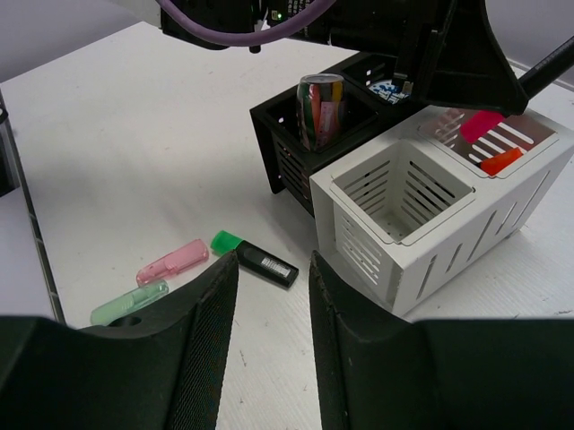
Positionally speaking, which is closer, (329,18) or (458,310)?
(329,18)

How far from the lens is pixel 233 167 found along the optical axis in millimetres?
485

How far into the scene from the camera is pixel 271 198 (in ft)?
1.459

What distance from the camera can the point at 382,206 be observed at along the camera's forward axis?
359mm

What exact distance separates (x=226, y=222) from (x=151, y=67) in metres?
0.427

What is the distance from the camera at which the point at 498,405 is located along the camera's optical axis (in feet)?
0.095

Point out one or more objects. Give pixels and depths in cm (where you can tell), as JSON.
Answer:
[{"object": "pink metallic cylinder", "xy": [321, 108], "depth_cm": 32.0}, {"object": "white box", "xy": [398, 193], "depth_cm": 34.4}, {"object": "blue-white tape roll", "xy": [387, 87]}, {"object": "orange-capped highlighter", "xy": [500, 161]}]

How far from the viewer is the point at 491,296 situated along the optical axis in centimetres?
33.6

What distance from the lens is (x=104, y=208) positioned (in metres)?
0.474

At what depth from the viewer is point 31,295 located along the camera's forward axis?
0.407 m

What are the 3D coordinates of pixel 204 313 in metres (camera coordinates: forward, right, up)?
(0.090, -0.021, -0.024)

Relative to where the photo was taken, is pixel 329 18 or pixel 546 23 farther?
pixel 546 23

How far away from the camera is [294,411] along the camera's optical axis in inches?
11.96

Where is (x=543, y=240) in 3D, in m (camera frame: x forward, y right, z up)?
(0.360, 0.266, -0.021)

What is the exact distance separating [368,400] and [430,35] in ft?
0.758

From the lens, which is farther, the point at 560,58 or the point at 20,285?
the point at 20,285

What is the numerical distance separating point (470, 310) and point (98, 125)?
607mm

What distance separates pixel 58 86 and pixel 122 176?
1.120 feet
